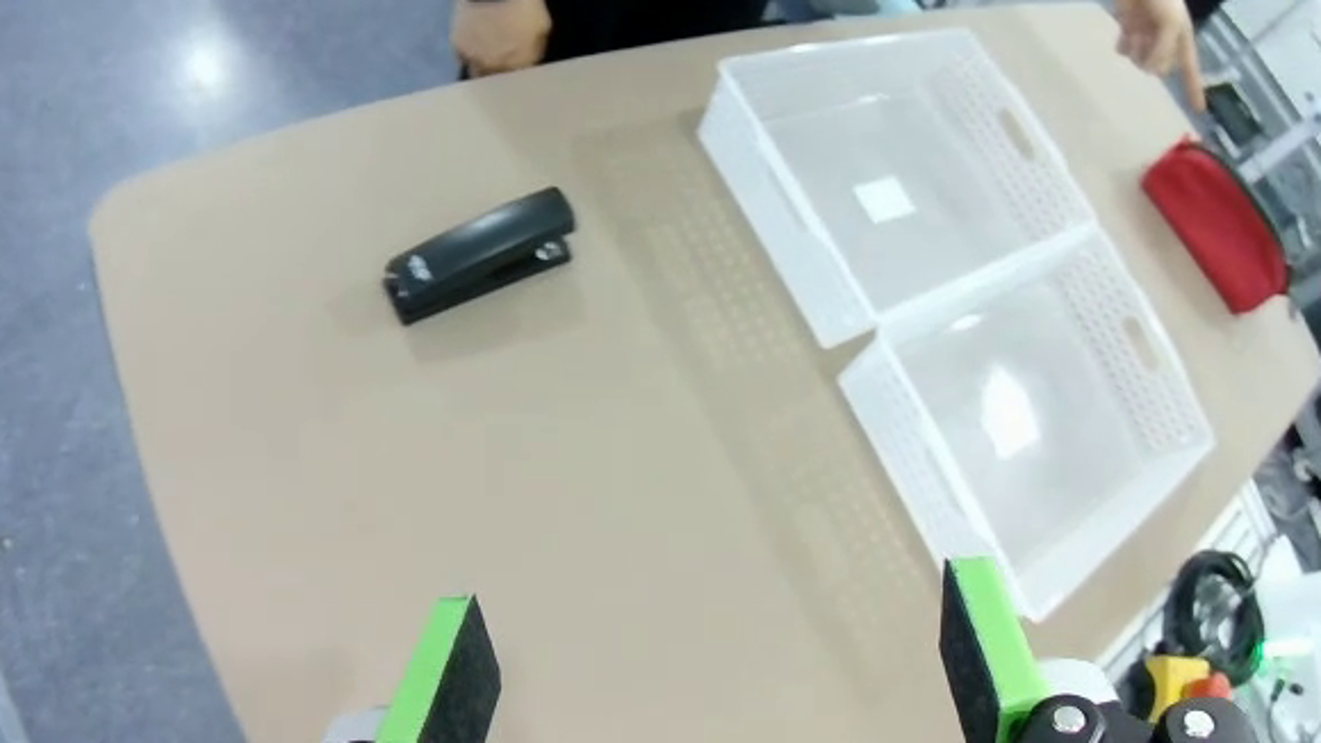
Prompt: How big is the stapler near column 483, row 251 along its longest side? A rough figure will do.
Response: 12 cm

